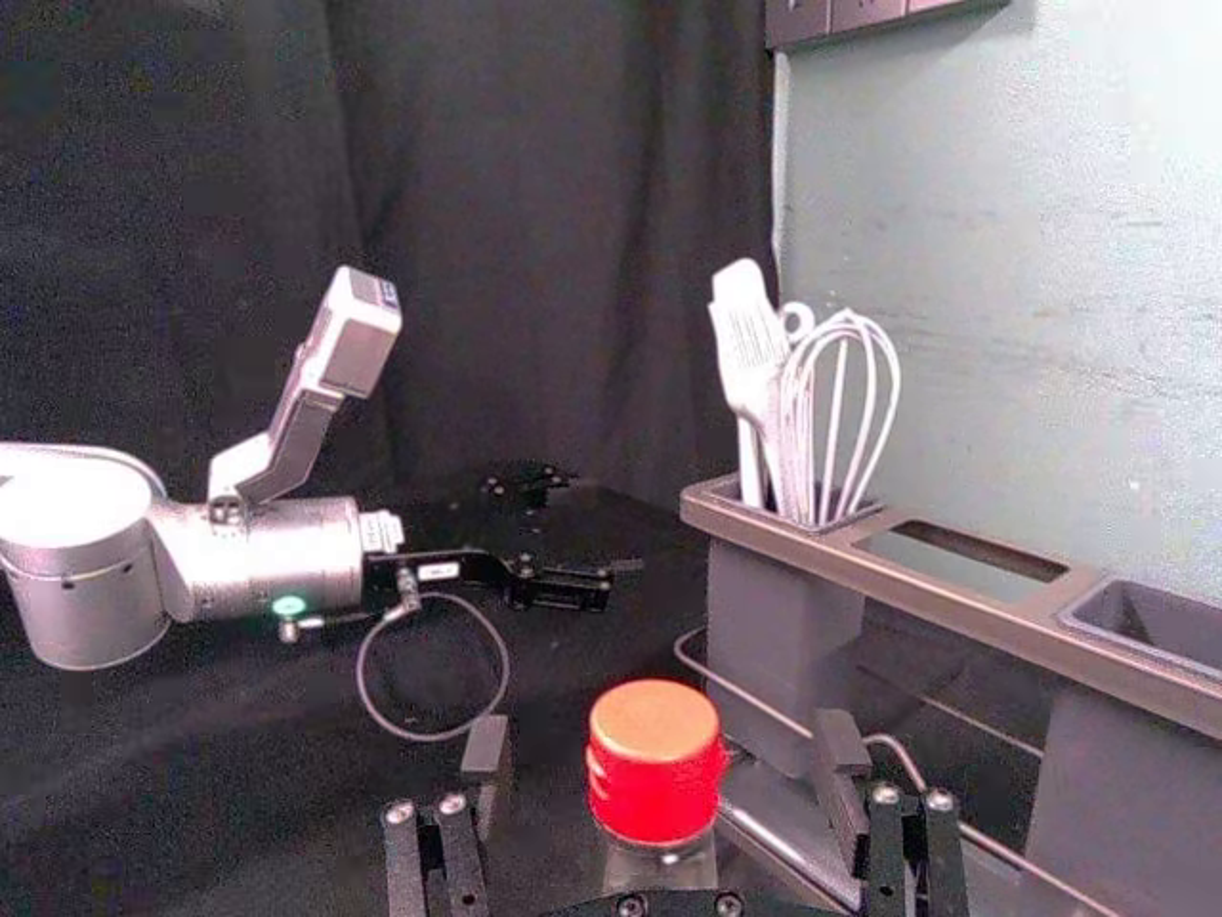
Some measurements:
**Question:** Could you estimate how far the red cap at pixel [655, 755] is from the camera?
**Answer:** Approximately 6.0 inches

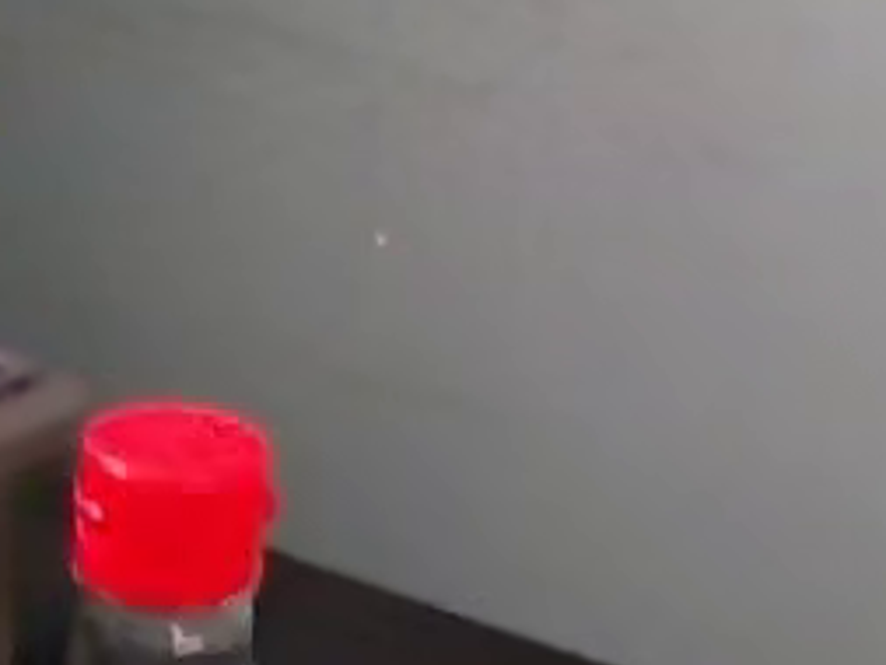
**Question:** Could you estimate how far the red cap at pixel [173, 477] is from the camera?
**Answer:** Approximately 8.0 inches

